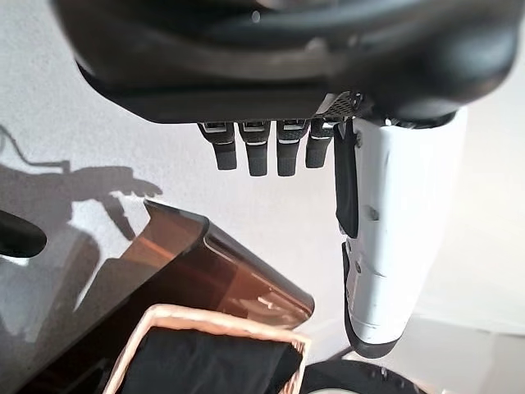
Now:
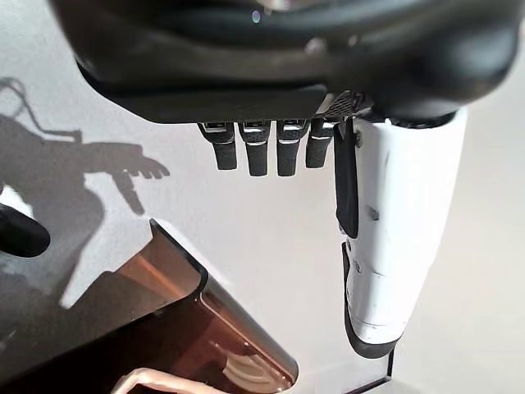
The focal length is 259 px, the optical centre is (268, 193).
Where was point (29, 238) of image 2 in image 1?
[26, 239]
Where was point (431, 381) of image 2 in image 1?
[441, 306]
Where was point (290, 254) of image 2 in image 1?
[288, 213]
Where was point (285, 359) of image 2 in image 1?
[298, 294]
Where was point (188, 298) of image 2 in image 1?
[192, 245]
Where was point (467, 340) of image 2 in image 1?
[466, 261]
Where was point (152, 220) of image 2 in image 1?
[146, 201]
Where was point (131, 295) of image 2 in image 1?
[142, 275]
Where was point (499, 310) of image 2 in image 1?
[492, 227]
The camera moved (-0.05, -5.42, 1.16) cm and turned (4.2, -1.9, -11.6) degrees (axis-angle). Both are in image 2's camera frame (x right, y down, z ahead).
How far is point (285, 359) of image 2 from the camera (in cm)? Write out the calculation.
In image 1: (298, 294)
Lens distortion: small
Without the rotation = (298, 294) rotated by (-4.2, 1.9, 11.6) degrees = (284, 322)
Shift in y = 322 - 359 = -37 px
Pixels from centre = 322 - 193 = 129 px
Depth = (focal length · move down - pixels from centre · move ahead) / shift = (259 · (-5.42) - 129 · 1.16) / (-37) = (-1403.78 - 149.64) / (-37) = -1553.42 / (-37) = 42.0 cm
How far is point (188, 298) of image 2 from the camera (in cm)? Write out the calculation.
In image 1: (192, 245)
Lens distortion: small
Without the rotation = (192, 245) rotated by (-4.2, 1.9, 11.6) degrees = (189, 249)
Shift in y = 249 - 298 = -49 px
Pixels from centre = 249 - 193 = 56 px
Depth = (focal length · move down - pixels from centre · move ahead) / shift = (259 · (-5.42) - 56 · 1.16) / (-49) = (-1403.78 - 64.96) / (-49) = -1468.74 / (-49) = 30.0 cm
